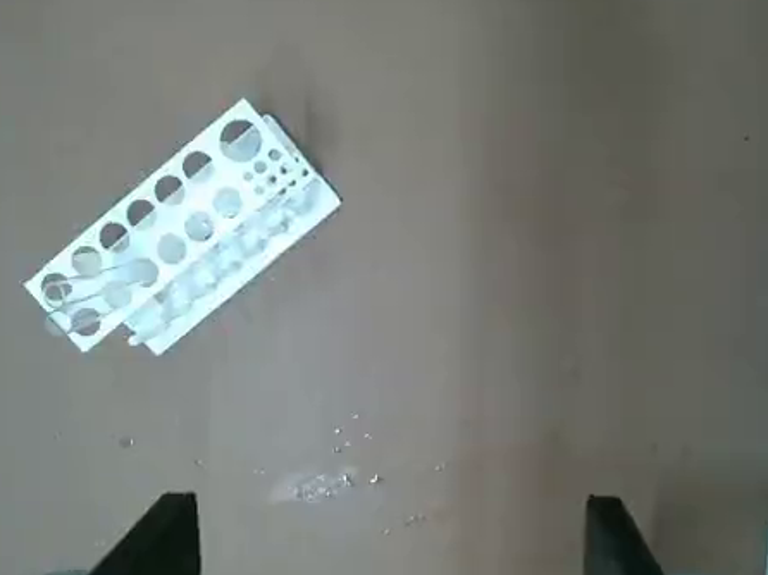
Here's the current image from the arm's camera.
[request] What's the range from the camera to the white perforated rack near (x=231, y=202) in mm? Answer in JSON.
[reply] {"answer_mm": 498}
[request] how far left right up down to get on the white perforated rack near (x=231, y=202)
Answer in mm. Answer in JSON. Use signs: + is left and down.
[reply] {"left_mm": 147, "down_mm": -72}
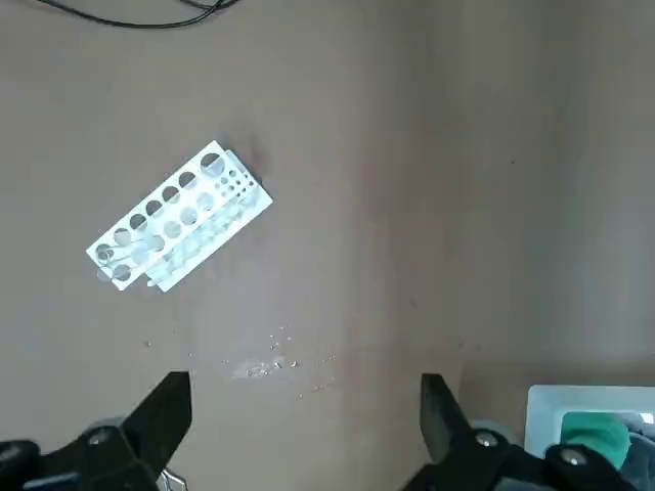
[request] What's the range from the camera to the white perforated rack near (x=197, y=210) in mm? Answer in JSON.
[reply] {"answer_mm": 503}
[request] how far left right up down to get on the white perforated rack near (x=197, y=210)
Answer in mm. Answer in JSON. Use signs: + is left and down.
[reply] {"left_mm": 166, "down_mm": -58}
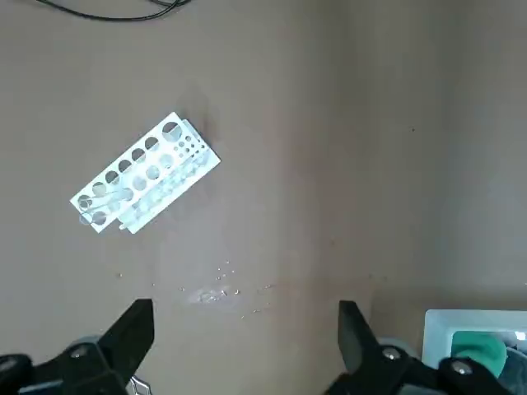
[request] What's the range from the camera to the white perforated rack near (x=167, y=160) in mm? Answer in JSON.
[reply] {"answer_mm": 501}
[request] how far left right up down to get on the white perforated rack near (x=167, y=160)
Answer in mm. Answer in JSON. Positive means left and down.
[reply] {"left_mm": 151, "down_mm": -71}
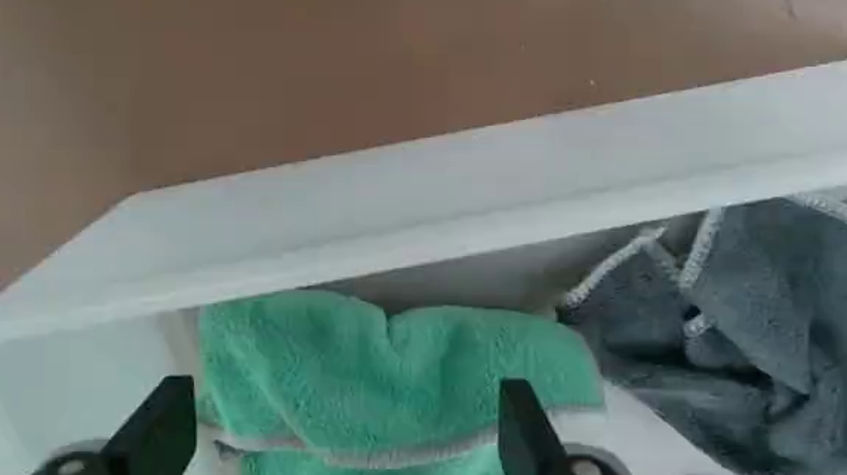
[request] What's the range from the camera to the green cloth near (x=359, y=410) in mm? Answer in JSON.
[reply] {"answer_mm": 188}
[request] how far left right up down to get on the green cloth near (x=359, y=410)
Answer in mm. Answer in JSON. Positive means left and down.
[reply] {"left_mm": -1, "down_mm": 21}
